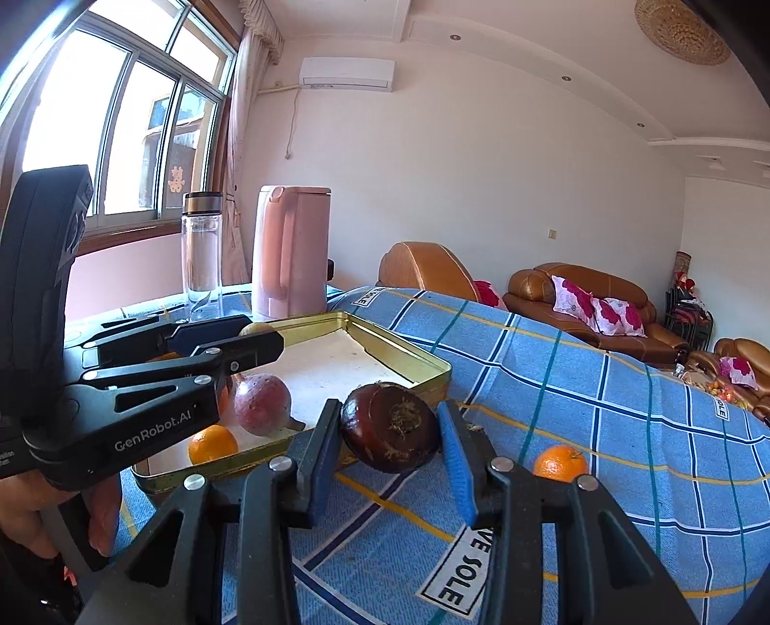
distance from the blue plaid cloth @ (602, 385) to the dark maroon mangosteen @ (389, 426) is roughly 32.9 centimetres
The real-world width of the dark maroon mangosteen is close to 3.9 centimetres.
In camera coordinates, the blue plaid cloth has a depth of 29.4 centimetres.
